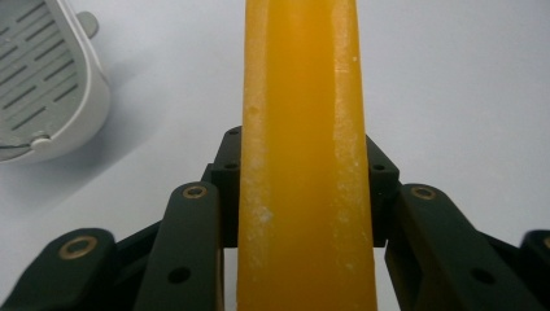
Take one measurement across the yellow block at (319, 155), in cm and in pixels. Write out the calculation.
Actual span: about 3.3 cm
Edges: (243, 155), (366, 155)
Span in pixels = 366 - 243 = 123 px
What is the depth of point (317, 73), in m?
0.079
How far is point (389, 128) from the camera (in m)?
0.222
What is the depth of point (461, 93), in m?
0.237
